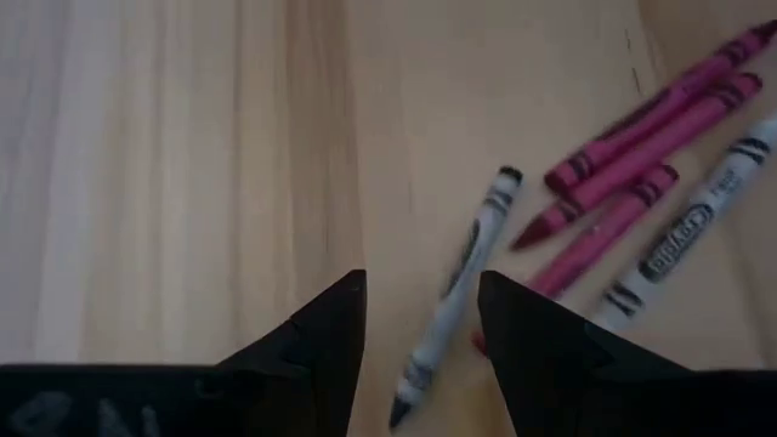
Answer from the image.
**With the camera looking straight north, which compass direction, west or east, leads from the silvery-grey crayon @ (x=427, y=353) toward the pinkish-red crayon @ (x=659, y=109)?
[A] east [B] west**
[A]

**If image x increased to the left instead, would the x of the silvery-grey crayon @ (x=427, y=353) minus the x of the pinkish-red crayon @ (x=659, y=109) be negative or positive?
[A] negative [B] positive**
[B]

